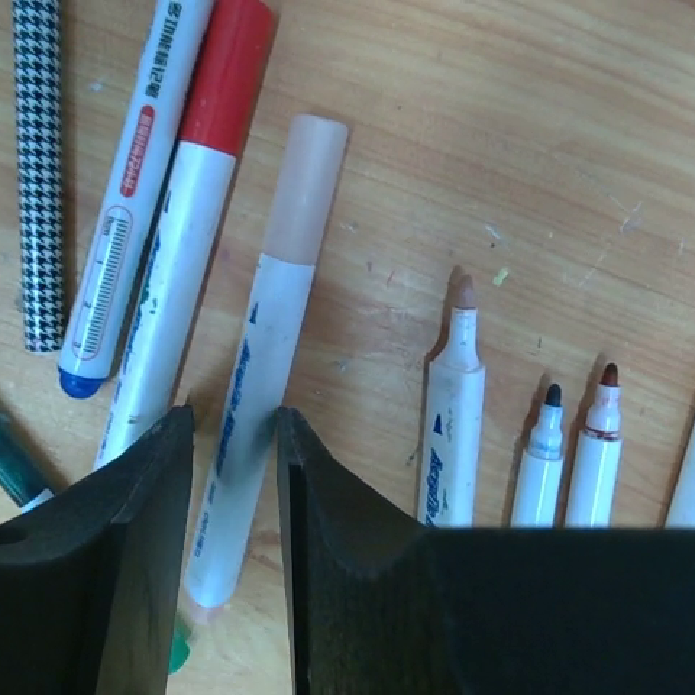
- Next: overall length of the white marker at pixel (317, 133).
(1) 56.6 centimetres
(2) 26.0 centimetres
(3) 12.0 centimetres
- 3
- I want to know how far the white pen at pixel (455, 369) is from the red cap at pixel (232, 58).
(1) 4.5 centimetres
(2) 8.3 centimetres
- 2
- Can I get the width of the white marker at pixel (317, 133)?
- 1.2 centimetres
